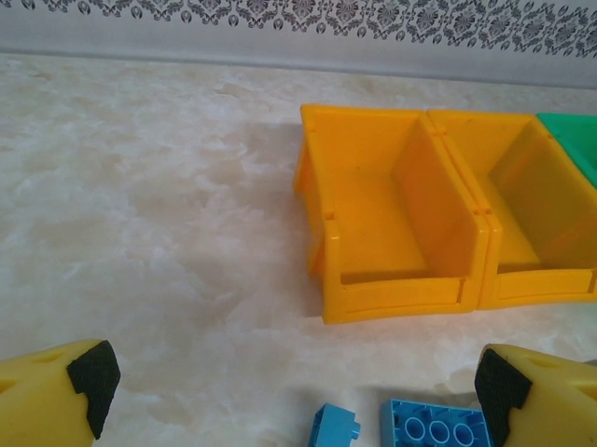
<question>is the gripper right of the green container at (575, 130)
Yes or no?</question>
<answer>No.</answer>
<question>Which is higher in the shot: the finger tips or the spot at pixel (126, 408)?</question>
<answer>The finger tips.</answer>
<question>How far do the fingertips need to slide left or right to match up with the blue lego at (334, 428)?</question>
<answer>2.3 centimeters right.</answer>
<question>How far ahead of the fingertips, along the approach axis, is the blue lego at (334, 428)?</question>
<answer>About 7.1 centimeters.</answer>
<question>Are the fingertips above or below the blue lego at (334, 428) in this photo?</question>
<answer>Above.</answer>
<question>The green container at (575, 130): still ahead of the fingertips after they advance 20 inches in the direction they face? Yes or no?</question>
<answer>No.</answer>
